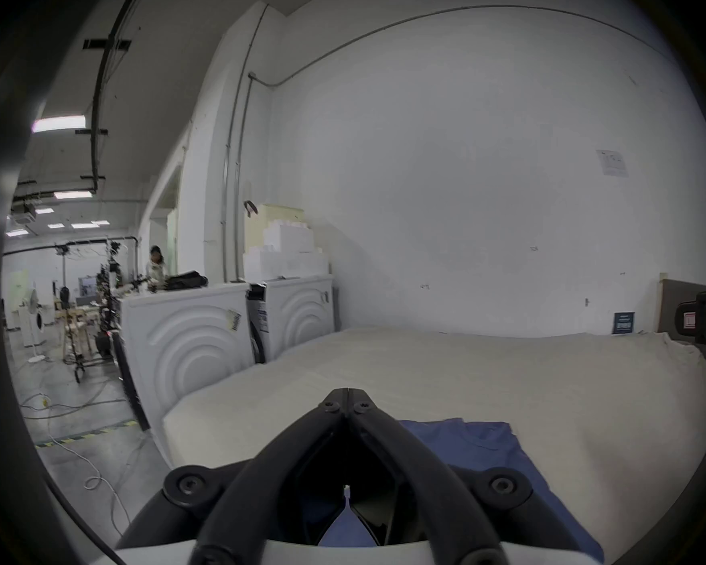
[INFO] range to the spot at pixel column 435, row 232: 126.4 cm.
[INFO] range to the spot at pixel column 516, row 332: 103.2 cm.
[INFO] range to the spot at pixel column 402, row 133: 130.1 cm.
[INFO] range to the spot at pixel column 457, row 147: 112.8 cm.
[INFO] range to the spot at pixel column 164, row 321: 61.2 cm.
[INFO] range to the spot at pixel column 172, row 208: 317.6 cm.
